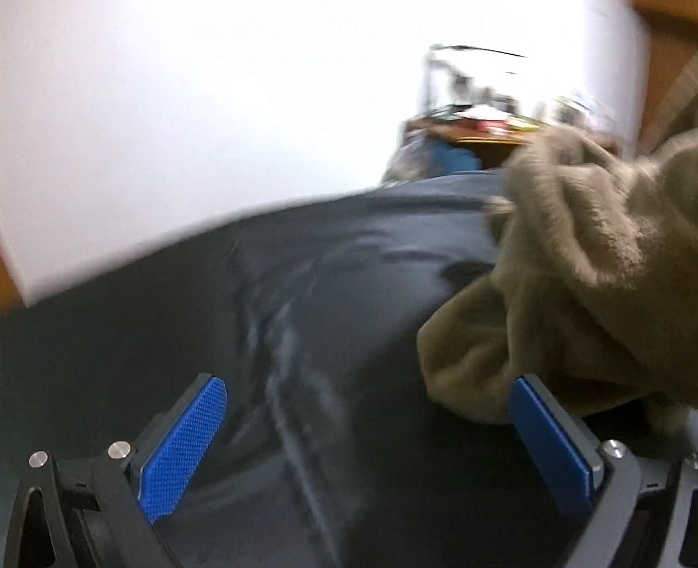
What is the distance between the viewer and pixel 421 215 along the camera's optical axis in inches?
17.87

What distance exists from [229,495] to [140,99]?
1.580 metres

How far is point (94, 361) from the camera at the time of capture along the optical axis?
0.269 metres

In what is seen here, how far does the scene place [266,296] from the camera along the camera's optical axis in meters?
0.330

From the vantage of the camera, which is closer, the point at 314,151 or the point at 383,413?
the point at 383,413

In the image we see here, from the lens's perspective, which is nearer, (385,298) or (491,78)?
(385,298)

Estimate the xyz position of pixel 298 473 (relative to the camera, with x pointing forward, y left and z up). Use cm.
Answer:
(19.2, 3.4, -12.2)

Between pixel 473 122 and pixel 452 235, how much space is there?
5.134 ft

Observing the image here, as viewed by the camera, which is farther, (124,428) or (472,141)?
(472,141)

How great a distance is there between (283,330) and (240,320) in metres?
0.047

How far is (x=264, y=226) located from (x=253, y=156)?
1246 mm

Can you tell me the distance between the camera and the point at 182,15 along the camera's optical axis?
0.977m

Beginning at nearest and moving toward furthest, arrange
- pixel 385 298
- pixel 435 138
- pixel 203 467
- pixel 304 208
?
pixel 203 467 < pixel 385 298 < pixel 304 208 < pixel 435 138

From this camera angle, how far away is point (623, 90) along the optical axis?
87.11 inches

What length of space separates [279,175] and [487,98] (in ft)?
4.831

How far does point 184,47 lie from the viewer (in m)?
1.082

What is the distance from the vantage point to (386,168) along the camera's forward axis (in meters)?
1.926

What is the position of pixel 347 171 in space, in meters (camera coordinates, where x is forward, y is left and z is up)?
(1.817, 0.010, 0.628)

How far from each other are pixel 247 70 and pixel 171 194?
686 mm

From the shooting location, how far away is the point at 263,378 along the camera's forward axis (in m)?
0.256

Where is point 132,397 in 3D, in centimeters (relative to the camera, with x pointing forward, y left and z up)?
(23.6, 18.7, -9.9)

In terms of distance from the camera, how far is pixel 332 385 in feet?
0.812

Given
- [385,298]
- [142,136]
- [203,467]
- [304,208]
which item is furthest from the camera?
[142,136]
